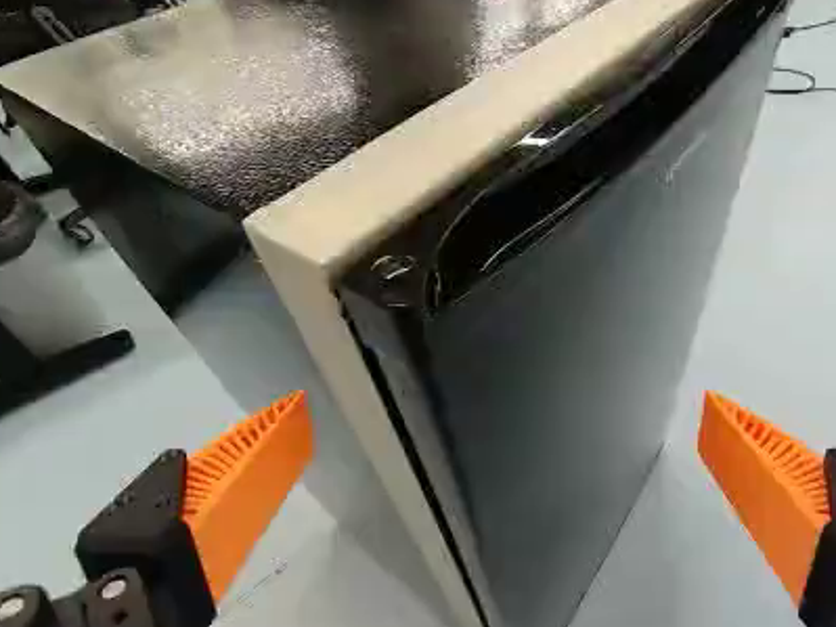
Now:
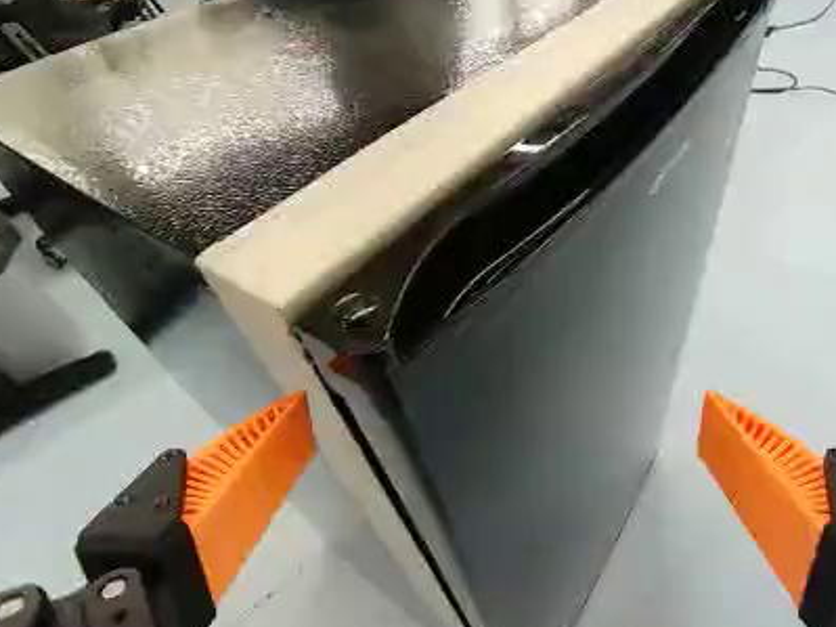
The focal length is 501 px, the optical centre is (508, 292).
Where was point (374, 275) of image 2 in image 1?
[408, 239]
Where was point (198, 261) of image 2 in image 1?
[244, 223]
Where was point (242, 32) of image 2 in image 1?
[273, 16]
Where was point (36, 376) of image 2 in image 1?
[57, 352]
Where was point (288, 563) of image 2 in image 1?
[297, 540]
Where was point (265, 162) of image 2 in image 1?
[302, 137]
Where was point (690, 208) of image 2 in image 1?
[704, 199]
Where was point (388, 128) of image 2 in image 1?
[419, 108]
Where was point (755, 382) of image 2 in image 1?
[763, 381]
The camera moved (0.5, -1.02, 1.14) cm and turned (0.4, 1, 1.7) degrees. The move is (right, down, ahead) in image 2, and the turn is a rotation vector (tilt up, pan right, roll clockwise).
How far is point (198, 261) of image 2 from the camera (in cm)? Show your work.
Match in image 1: (244, 223)
Lens distortion: small
Without the rotation = (244, 223) rotated by (-0.4, -1, -1.7) degrees = (231, 234)
Parallax in x = 231 - 198 = 33 px
Pixels from centre = 231 - 508 = -277 px
Depth = (focal length × move right - pixels from centre × move ahead) / parallax = (501 × 0.5 - (-277) × 1.14) / 33 = (250.5 - (-315.78)) / 33 = 566.28 / 33 = 17.2 cm
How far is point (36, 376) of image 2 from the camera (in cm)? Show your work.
Match in image 1: (57, 352)
Lens distortion: small
Without the rotation = (57, 352) rotated by (-0.4, -1, -1.7) degrees = (43, 370)
Parallax in x = 43 - 36 = 7 px, too small to triangulate
Depth ≈ 111.1 cm
